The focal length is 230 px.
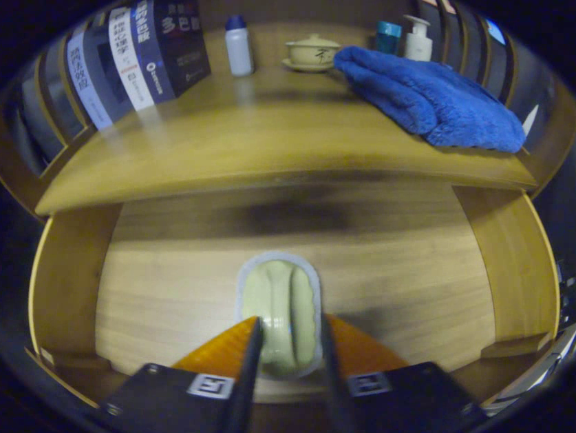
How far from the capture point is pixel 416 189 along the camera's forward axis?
0.856 feet

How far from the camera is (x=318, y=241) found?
223 millimetres

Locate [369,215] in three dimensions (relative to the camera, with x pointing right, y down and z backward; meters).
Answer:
(0.091, -0.002, -0.240)

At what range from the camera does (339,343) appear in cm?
9.5

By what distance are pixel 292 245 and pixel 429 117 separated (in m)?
0.180

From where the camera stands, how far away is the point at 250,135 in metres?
0.150

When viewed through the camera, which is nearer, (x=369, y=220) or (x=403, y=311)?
(x=403, y=311)

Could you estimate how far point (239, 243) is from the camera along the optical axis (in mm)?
227

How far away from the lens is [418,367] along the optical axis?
5.6 cm

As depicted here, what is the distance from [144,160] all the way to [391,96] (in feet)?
0.646

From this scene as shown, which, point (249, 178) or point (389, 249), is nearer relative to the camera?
point (249, 178)

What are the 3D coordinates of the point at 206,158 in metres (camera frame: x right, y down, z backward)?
(-0.053, -0.044, -0.136)

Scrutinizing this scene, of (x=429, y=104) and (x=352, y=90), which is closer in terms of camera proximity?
(x=429, y=104)

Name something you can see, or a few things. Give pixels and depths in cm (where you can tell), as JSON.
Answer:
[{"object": "wooden countertop", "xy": [234, 149], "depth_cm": 14.0}, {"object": "blue towel", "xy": [433, 99], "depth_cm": 11.1}, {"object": "pale green drawer handle", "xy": [280, 312], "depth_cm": 14.6}, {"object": "pump bottle", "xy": [417, 39]}, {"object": "lidded cup", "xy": [313, 49]}, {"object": "small white bottle", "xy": [239, 45]}]

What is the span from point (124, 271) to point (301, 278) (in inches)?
8.41

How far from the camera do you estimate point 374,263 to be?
0.676 feet

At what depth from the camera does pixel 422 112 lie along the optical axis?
12.0 centimetres

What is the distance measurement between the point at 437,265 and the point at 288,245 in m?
0.164
